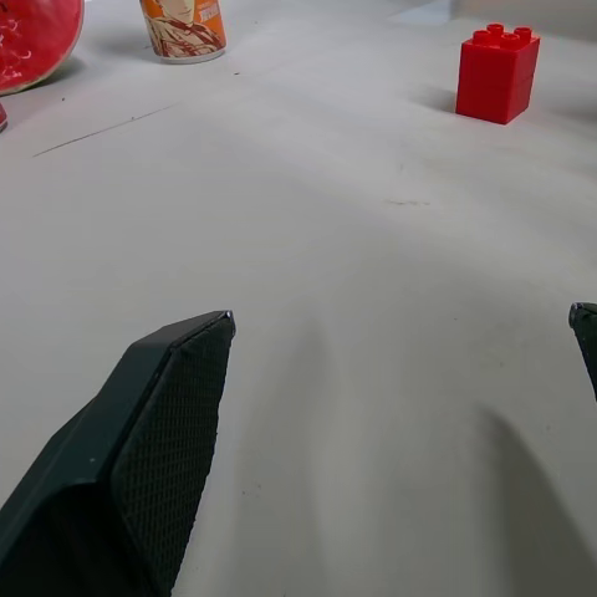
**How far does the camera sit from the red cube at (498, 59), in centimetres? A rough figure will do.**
24 centimetres.

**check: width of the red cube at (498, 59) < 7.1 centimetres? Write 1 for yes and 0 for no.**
1

